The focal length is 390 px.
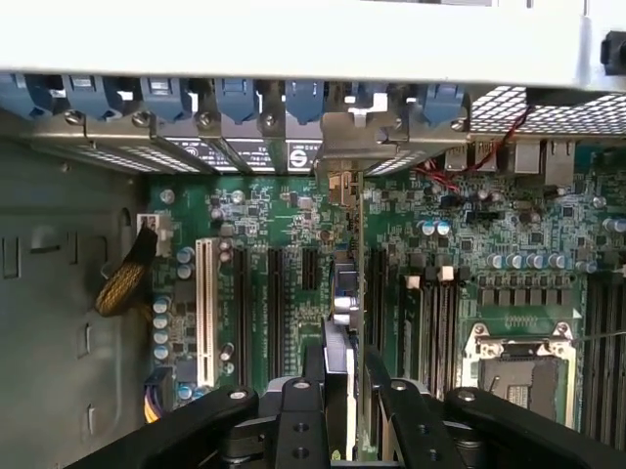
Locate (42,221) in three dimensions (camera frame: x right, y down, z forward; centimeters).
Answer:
(-10.1, -0.7, 14.3)

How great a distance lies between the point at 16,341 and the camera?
13.0 centimetres

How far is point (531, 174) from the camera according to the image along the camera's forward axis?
216 millimetres

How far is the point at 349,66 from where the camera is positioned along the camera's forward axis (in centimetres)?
8.2

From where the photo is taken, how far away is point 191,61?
0.261 feet

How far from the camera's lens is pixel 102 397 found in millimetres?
187

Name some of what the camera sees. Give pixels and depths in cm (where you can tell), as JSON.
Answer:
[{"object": "CPU socket", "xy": [518, 365], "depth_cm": 24.4}, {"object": "blue latches", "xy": [235, 99], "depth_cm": 11.0}, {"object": "gpu", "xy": [340, 294]}]

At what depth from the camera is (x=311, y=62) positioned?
81 millimetres

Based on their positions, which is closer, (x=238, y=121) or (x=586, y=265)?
(x=238, y=121)

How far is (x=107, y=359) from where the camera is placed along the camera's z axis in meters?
0.19

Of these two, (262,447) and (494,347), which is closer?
(262,447)

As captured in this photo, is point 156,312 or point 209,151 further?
point 156,312

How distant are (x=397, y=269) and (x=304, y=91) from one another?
0.504 ft

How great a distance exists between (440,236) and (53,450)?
0.721ft

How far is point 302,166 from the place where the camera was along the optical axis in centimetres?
20.5

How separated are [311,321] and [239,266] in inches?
2.23

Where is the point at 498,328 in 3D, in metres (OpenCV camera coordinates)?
(0.119, 0.057, 0.244)

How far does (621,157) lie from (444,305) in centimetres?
14.4
